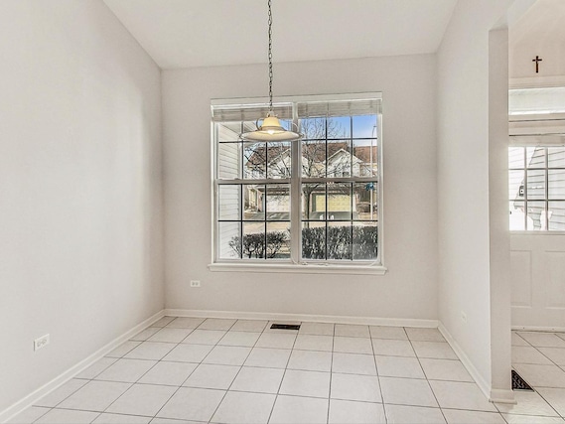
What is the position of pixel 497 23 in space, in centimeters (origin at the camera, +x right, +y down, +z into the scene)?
(140, -123, 244)

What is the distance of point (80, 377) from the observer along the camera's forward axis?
2.78 metres

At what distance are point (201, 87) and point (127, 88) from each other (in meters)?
0.94

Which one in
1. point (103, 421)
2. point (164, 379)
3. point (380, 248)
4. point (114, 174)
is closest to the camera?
point (103, 421)

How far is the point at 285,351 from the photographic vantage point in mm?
3327

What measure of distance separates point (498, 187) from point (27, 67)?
328 centimetres

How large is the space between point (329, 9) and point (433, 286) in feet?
9.78

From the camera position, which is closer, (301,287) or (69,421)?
(69,421)

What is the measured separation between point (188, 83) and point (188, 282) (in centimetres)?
237

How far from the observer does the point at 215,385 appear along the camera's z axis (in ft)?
8.72

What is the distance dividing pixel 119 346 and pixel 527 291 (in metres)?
4.11

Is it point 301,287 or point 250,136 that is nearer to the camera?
point 250,136

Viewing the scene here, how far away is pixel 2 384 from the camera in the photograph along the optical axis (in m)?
2.19

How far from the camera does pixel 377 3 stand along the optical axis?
3.32m

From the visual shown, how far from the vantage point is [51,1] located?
103 inches

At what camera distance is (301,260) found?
14.1ft

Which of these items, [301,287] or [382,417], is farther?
[301,287]

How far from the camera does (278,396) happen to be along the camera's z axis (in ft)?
8.24

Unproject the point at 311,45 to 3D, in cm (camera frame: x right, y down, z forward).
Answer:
(30, -175, 387)

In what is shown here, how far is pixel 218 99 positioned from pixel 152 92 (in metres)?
0.75

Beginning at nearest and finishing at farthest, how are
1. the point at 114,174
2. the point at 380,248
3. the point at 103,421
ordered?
1. the point at 103,421
2. the point at 114,174
3. the point at 380,248

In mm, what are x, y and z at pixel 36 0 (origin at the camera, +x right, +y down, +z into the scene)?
(-1715, -1472, 2497)

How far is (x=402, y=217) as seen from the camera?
4.05m
